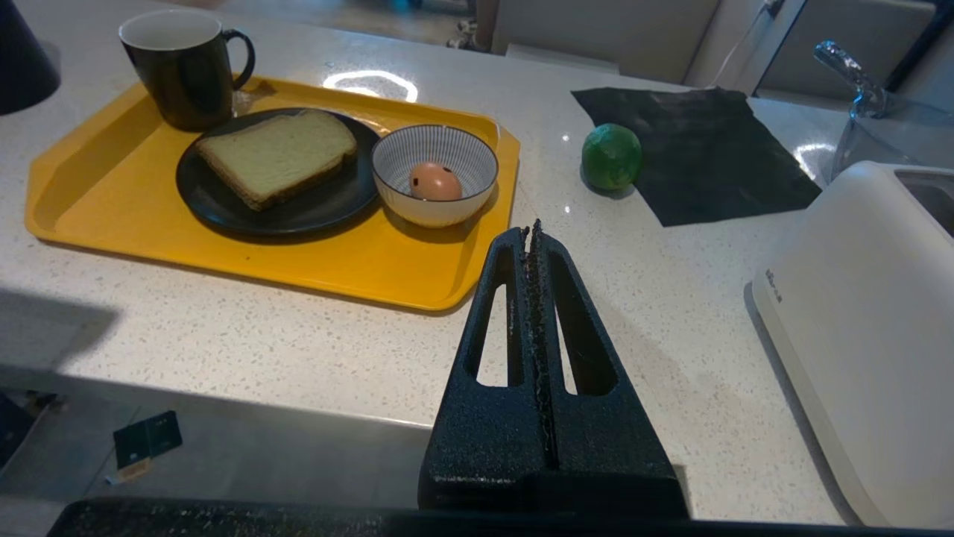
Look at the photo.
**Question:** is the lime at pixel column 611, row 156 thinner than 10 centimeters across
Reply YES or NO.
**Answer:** YES

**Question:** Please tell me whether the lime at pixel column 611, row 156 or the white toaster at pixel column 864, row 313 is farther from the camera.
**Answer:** lime

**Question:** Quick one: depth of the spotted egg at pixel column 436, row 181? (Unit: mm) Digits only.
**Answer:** 444

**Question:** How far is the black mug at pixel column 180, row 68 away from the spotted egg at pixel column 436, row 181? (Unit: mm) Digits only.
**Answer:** 280

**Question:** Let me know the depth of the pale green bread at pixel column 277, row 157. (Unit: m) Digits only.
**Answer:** 0.474

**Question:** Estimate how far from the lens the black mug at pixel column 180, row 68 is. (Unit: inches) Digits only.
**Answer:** 18.3

